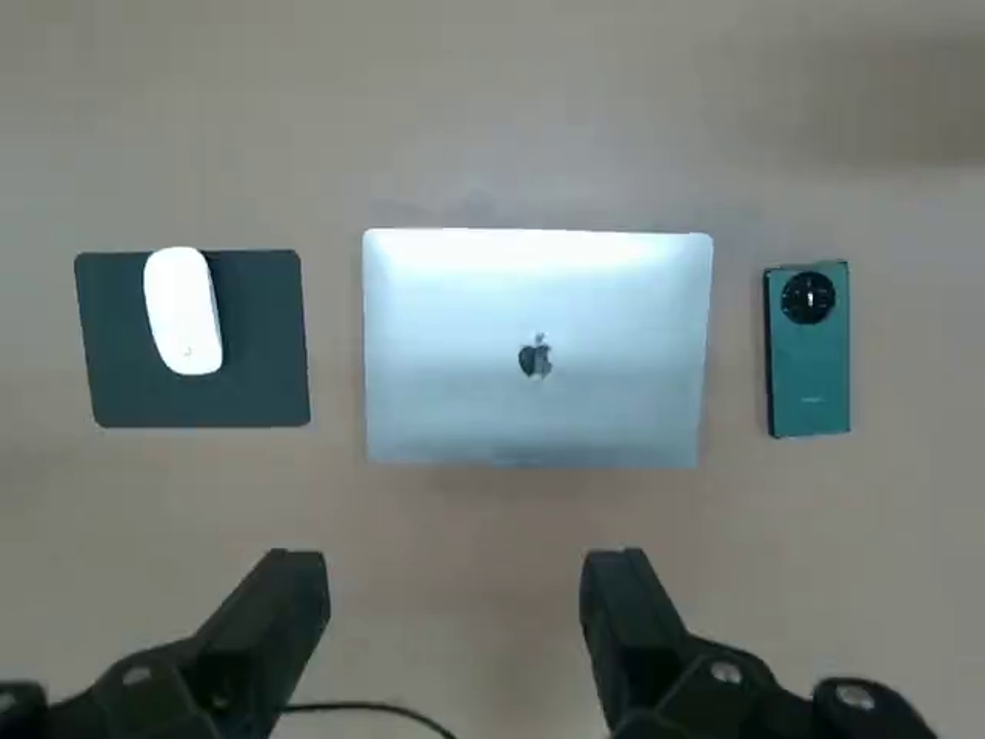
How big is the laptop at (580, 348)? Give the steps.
Actual span ≈ 30.6 cm
Edges: (364, 346), (705, 350)
Apparent span = √((705 − 364)² + (350 − 346)²) = 341 px
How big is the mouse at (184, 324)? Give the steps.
Actual span ≈ 11.1 cm
Edges: (170, 248), (193, 374)
Apparent span = √((193 − 170)² + (374 − 248)²) = 128 px
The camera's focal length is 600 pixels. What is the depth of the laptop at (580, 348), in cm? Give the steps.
Depth = focal length × actual span ÷ apparent span = 600 × 30.6 ÷ 341 = 53.8 cm
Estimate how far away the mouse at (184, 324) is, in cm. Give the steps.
Depth = focal length × actual span ÷ apparent span = 600 × 11.1 ÷ 128 = 52.0 cm
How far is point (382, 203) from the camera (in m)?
0.520
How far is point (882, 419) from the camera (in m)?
0.546
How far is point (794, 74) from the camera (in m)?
0.496
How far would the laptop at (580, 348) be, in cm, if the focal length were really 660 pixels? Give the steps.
Depth = focal length × actual span ÷ apparent span = 660 × 30.6 ÷ 341 = 59.2 cm
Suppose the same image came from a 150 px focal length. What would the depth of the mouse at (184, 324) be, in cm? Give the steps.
Depth = focal length × actual span ÷ apparent span = 150 × 11.1 ÷ 128 = 13.0 cm
